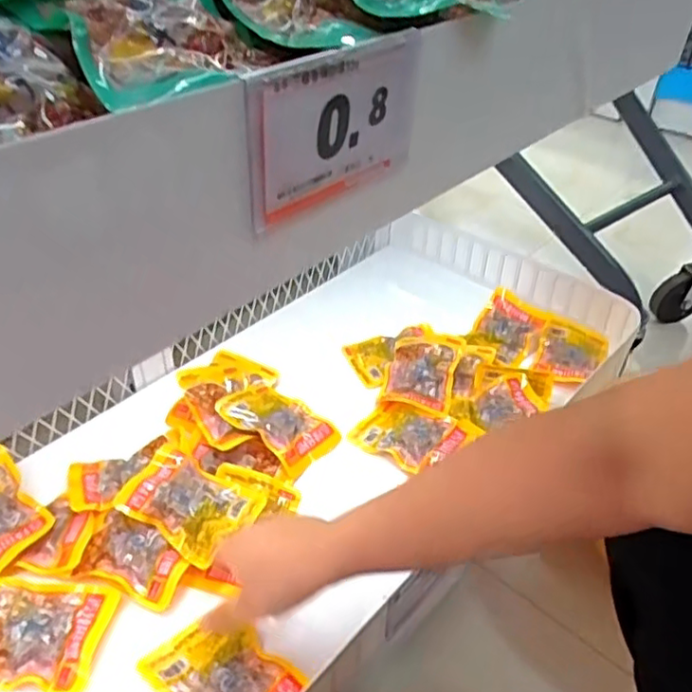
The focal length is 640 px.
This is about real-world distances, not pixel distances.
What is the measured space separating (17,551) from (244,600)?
244mm

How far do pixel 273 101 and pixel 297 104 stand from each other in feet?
0.045

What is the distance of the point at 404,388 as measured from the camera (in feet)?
2.347

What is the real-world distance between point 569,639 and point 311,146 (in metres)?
0.560

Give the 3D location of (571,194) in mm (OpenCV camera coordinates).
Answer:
(487, -327, 1381)

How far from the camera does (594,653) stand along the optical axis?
1.996ft

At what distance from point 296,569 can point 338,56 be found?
31.2 cm

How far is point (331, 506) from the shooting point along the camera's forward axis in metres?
0.661

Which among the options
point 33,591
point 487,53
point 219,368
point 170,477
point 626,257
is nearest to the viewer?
point 487,53

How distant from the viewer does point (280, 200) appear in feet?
0.853

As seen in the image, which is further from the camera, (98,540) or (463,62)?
(98,540)

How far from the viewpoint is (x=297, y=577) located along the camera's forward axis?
16.49 inches

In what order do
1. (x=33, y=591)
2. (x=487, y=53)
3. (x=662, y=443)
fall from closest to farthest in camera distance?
(x=662, y=443) → (x=487, y=53) → (x=33, y=591)

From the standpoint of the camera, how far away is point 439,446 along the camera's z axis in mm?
642

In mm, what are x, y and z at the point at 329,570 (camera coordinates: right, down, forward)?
(-11, 145, 413)

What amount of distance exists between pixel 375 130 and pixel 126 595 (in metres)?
0.430

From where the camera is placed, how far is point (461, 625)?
0.619m

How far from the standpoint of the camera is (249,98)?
224 mm

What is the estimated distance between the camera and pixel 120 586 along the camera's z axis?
1.730 ft

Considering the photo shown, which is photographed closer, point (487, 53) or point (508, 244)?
point (487, 53)

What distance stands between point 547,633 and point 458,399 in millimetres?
245

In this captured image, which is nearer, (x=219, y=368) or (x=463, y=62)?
(x=463, y=62)

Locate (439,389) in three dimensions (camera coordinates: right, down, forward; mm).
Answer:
(103, 48, 706)
